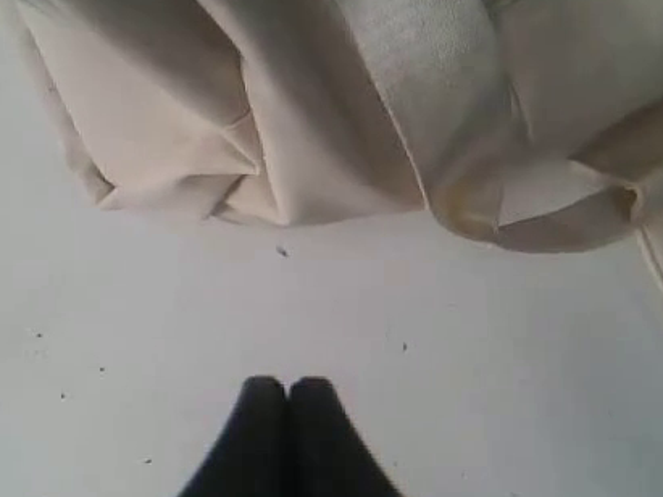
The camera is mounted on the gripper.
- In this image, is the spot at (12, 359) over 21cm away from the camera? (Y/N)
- Y
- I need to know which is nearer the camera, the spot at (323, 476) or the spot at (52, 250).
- The spot at (323, 476) is in front.
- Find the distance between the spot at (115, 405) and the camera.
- Estimated at 30.6cm.
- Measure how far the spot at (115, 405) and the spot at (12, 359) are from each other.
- roughly 4.6cm
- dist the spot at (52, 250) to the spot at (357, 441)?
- About 25.3cm, straight-line.
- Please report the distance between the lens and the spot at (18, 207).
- 32.3cm or so.
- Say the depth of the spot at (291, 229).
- Estimated at 32.0cm.
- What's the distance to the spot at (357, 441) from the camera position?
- About 9.6cm.
